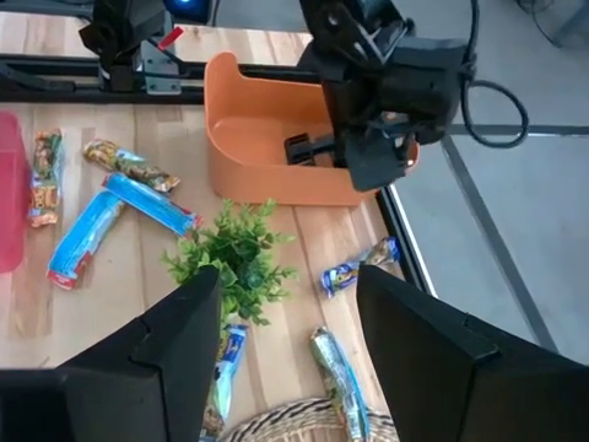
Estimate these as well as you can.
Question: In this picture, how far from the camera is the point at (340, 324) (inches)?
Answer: 20.2

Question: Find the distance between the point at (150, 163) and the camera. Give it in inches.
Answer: 20.3

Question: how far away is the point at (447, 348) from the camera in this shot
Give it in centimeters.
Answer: 6.8

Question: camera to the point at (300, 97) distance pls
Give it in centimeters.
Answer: 60.0

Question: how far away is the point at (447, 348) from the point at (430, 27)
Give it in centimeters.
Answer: 284.5

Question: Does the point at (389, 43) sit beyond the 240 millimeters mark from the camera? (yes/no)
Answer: yes

